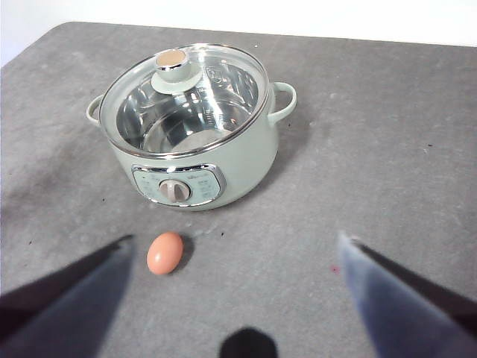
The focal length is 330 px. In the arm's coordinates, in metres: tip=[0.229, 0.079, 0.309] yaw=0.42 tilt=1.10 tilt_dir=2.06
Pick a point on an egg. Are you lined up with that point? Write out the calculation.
Egg: at (165, 253)
Where the gripper would land if lowered straight down: below the picture
Offset right in the picture ~ -0.131 m
Offset up in the picture ~ 0.142 m
Picture right, in the arm's axes = (cos(yaw), sin(yaw)) = (cos(0.42), sin(0.42)) = (0.913, 0.408)
Picture up, in the arm's axes = (-sin(yaw), cos(yaw)) = (-0.408, 0.913)
Move = offset right * picture right + offset up * picture up = -0.131 * (0.913, 0.408) + 0.142 * (-0.408, 0.913) = (-0.178, 0.076) m
Goal = tip + move = (0.229, 0.079) + (-0.178, 0.076) = (0.051, 0.155) m
Length of the move = sqrt((-0.178)**2 + 0.076**2) = 0.194 m
Lined up (within 0.02 m)? 0.194 >= 0.02, so no
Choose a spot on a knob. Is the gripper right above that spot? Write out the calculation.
Knob: at (176, 190)
Where the gripper would land if lowered straight down: below the picture
Offset right in the picture ~ -0.108 m
Offset up in the picture ~ 0.196 m
Picture right, in the arm's axes = (cos(yaw), sin(yaw)) = (cos(0.42), sin(0.42)) = (0.913, 0.408)
Picture up, in the arm's axes = (-sin(yaw), cos(yaw)) = (-0.408, 0.913)
Move = offset right * picture right + offset up * picture up = -0.108 * (0.913, 0.408) + 0.196 * (-0.408, 0.913) = (-0.179, 0.135) m
Goal = tip + move = (0.229, 0.079) + (-0.179, 0.135) = (0.050, 0.214) m
Length of the move = sqrt((-0.179)**2 + 0.135**2) = 0.224 m
Lined up (within 0.02 m)? 0.224 >= 0.02, so no
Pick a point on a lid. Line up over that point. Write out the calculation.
Lid: at (204, 97)
Where the gripper would land if lowered straight down: below the picture
Offset right in the picture ~ -0.090 m
Offset up in the picture ~ 0.392 m
Picture right, in the arm's axes = (cos(yaw), sin(yaw)) = (cos(0.42), sin(0.42)) = (0.913, 0.408)
Picture up, in the arm's axes = (-sin(yaw), cos(yaw)) = (-0.408, 0.913)
Move = offset right * picture right + offset up * picture up = -0.090 * (0.913, 0.408) + 0.392 * (-0.408, 0.913) = (-0.242, 0.321) m
Goal = tip + move = (0.229, 0.079) + (-0.242, 0.321) = (-0.013, 0.400) m
Length of the move = sqrt((-0.242)**2 + 0.321**2) = 0.402 m
Lined up already (within 0.02 m)? 0.402 >= 0.02, so no
